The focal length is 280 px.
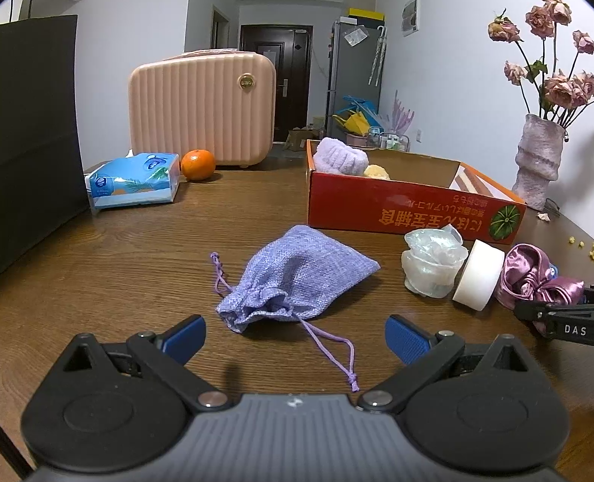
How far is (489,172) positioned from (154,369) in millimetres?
1356

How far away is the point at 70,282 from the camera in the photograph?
0.716 feet

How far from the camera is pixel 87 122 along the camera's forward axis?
230.8 cm

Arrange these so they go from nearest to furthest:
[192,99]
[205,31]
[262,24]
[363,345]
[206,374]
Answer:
[206,374]
[363,345]
[192,99]
[205,31]
[262,24]

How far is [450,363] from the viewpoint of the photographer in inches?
2.95

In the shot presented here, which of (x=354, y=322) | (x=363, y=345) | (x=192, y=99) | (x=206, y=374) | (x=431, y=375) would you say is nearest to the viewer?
(x=431, y=375)

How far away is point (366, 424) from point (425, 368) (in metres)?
0.032

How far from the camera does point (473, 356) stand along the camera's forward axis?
0.258ft

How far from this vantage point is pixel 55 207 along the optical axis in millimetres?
293

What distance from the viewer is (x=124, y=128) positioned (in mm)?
2412

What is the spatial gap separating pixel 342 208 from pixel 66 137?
40.6cm

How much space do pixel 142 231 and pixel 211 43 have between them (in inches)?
143.34

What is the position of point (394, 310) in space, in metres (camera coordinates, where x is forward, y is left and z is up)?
(0.223, -0.082, -0.059)

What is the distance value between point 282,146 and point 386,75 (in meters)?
2.219

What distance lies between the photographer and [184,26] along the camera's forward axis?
6.339ft

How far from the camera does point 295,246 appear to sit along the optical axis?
0.725 ft

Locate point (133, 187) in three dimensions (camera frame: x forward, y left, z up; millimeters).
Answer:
(354, 236, 78)

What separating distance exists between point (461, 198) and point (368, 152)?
0.787ft

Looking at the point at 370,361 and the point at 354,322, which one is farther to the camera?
the point at 354,322

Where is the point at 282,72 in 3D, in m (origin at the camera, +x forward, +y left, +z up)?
(4.110, 0.234, 2.816)

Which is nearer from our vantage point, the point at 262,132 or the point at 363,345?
the point at 363,345

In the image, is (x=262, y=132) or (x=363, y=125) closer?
(x=262, y=132)

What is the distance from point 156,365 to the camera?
0.071m
